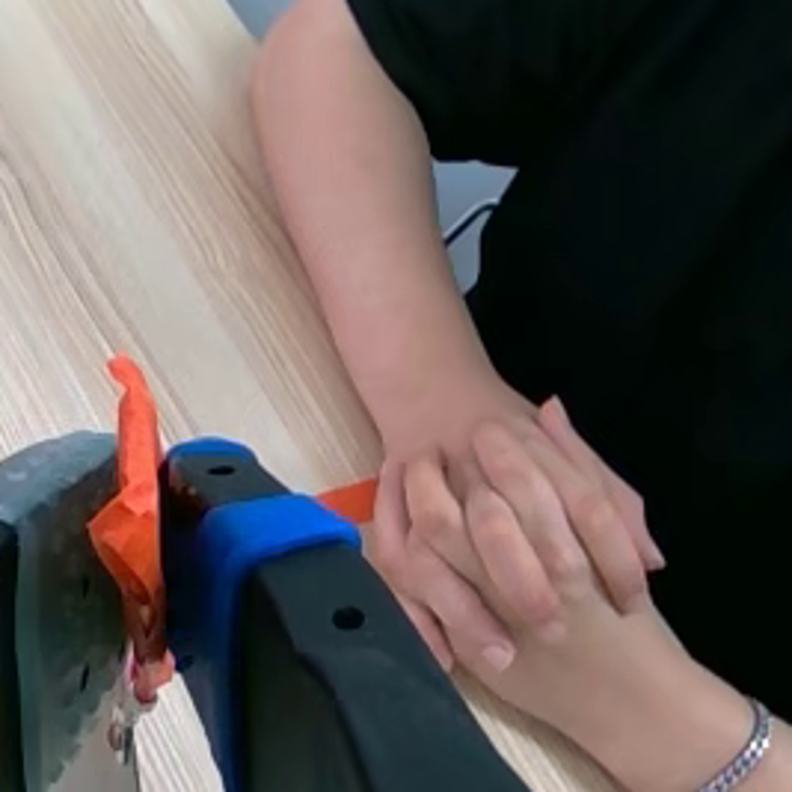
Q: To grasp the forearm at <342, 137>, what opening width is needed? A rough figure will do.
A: 8 centimetres
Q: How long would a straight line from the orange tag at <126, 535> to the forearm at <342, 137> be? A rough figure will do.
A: Looks like 53 centimetres.
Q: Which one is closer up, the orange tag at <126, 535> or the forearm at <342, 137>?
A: That's the orange tag.
